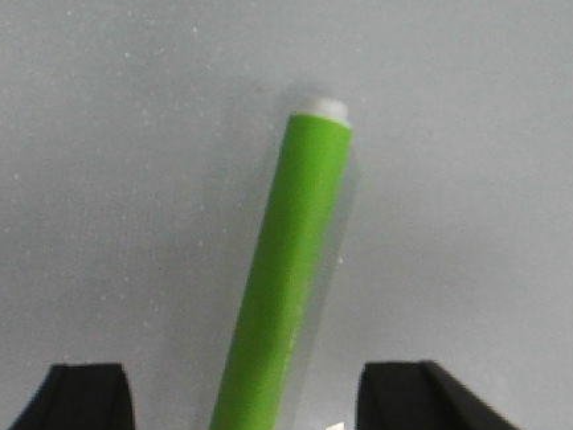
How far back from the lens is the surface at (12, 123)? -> ~16.4 centimetres
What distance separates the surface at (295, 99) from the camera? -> ~16.8 centimetres
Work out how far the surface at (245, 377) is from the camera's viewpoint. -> ~15.2 centimetres
